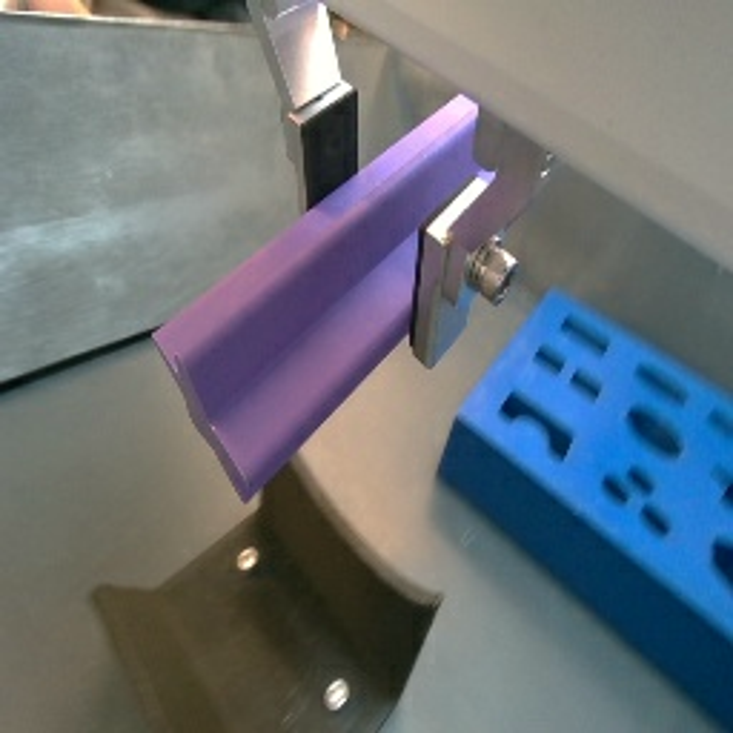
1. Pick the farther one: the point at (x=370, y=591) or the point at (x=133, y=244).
The point at (x=133, y=244).
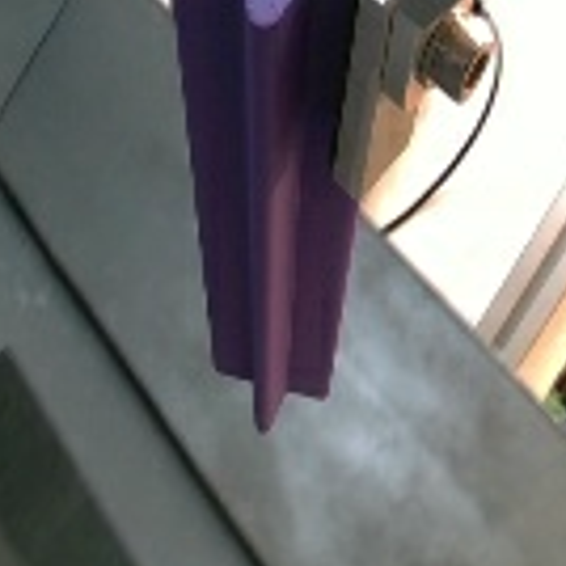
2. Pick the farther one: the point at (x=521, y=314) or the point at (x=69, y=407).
The point at (x=521, y=314).
